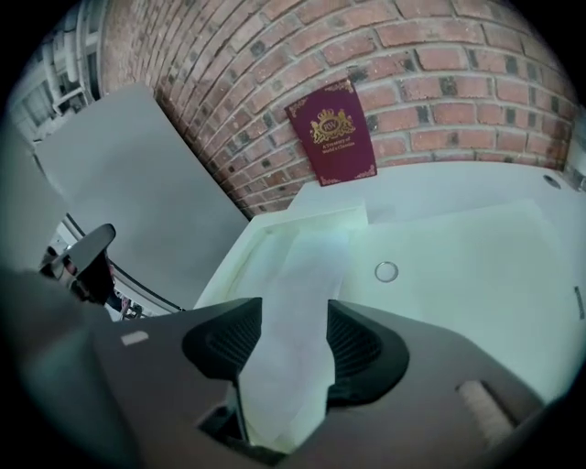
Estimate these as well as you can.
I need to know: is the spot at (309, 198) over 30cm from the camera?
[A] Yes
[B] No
A
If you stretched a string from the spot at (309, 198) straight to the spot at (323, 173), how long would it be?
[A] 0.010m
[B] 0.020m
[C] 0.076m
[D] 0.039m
C
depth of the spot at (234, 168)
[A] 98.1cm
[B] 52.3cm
B
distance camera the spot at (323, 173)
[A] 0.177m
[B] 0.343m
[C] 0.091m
B
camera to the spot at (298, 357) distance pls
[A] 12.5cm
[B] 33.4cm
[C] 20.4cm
A
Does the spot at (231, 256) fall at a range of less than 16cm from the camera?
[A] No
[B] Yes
A
